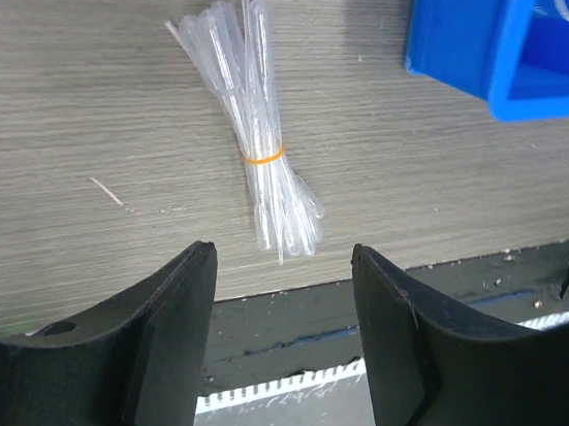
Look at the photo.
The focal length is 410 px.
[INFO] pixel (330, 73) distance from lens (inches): 9.4
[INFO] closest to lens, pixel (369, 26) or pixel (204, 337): pixel (204, 337)
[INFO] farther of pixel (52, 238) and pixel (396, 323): pixel (52, 238)
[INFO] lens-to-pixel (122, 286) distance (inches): 10.8
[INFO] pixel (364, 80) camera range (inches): 9.8
